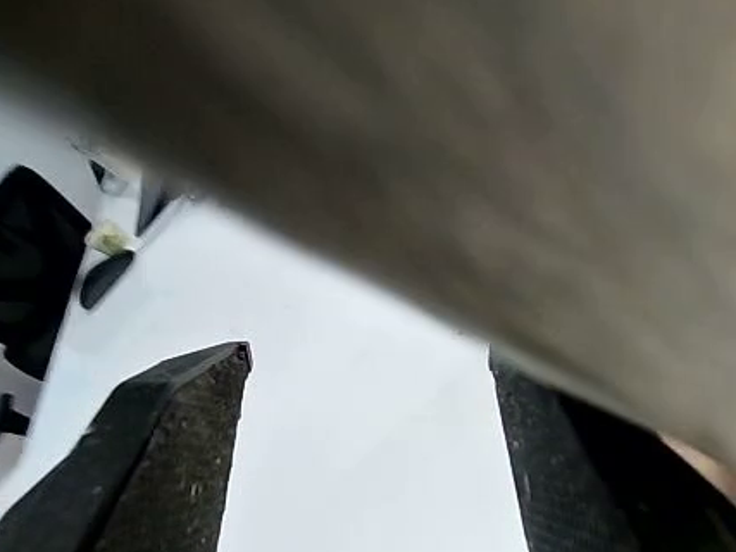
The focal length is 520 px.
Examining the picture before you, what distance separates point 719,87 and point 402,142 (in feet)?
0.097

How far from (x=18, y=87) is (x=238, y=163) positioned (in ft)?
0.048

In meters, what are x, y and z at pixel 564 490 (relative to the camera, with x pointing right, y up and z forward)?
(0.025, -0.027, 0.065)

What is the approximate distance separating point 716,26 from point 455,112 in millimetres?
23

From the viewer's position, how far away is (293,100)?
0.041 metres

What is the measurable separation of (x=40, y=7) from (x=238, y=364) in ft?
0.227

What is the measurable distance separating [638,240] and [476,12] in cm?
2.8

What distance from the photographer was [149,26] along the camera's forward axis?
3.6cm

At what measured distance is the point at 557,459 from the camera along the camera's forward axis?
0.220 ft

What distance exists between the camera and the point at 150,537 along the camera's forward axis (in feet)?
0.195

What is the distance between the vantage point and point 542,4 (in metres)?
0.042

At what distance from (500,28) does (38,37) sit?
1.29 inches

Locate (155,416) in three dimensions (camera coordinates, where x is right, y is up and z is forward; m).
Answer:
(-0.027, -0.018, 0.065)

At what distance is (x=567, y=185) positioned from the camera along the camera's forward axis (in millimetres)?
49

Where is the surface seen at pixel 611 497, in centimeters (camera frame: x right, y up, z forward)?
(2.6, -2.4, 5.5)

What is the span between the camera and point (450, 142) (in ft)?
0.151

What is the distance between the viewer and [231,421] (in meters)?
0.091

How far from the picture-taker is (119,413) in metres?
0.066
